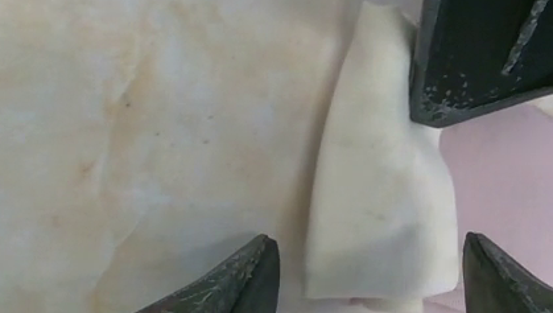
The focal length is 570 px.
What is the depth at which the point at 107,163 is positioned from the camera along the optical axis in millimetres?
128

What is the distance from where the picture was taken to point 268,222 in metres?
0.15

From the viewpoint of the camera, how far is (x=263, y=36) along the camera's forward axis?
5.75 inches

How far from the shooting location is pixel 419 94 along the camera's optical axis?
0.509 feet

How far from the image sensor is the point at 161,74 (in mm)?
133

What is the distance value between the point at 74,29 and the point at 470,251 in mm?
100

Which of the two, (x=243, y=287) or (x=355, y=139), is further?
(x=355, y=139)

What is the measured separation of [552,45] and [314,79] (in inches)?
2.47

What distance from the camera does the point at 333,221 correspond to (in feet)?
0.50

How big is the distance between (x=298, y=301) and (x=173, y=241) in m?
0.04

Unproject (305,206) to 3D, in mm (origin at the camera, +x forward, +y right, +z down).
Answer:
(161, 8, 14)

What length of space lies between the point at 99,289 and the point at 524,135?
15.8 centimetres

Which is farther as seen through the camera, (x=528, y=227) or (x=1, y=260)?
(x=528, y=227)

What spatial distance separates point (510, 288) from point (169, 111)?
0.08 m

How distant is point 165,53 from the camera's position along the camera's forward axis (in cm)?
13.3

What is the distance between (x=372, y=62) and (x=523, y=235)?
0.11 metres

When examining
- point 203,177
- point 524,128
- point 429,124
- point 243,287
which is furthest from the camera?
point 524,128

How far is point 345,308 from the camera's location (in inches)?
6.89

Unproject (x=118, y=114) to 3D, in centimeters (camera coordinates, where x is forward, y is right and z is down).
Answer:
(12.8, -3.2, -0.9)

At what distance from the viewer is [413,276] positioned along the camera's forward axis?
0.520ft

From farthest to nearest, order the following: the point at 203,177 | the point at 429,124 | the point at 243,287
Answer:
the point at 429,124
the point at 203,177
the point at 243,287

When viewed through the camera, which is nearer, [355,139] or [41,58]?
[41,58]

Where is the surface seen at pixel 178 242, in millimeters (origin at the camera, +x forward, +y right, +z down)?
(140, -22, 20)
